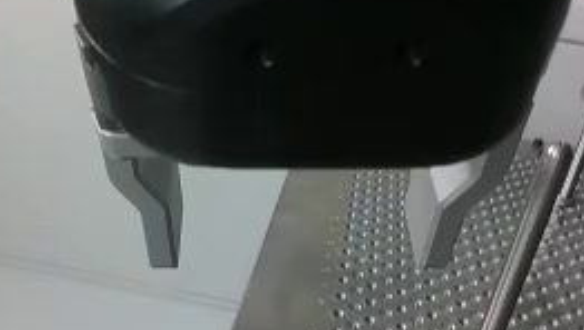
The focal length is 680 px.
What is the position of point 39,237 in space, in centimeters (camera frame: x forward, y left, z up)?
(148.8, 57.0, -16.2)

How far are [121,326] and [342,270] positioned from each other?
1041 millimetres

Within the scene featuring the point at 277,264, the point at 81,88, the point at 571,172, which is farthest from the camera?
the point at 81,88

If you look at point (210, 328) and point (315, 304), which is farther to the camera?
point (210, 328)

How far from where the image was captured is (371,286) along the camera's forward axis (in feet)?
1.53

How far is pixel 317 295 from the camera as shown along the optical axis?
0.44 metres

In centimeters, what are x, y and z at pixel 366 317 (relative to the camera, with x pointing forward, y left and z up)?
(43.0, -4.8, -9.8)

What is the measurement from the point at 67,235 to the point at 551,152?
4.385ft

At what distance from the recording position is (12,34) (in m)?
1.30

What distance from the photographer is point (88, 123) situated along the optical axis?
4.433 feet

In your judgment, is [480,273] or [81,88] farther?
[81,88]

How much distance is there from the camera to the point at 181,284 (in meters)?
1.49

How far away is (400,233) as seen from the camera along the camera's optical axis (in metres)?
0.54

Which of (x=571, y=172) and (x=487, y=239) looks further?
(x=571, y=172)

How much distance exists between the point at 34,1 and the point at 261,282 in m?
1.01

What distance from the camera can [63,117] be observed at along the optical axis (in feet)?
4.44

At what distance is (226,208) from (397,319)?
3.226ft

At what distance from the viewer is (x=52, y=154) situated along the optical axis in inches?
54.89

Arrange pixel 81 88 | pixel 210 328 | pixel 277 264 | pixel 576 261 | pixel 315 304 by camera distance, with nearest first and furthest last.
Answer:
1. pixel 315 304
2. pixel 277 264
3. pixel 576 261
4. pixel 81 88
5. pixel 210 328

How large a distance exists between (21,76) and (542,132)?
98.8 cm

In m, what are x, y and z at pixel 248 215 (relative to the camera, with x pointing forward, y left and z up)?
(1.394, 0.090, -0.104)

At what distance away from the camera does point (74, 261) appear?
1501 millimetres

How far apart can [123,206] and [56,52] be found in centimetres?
34.1
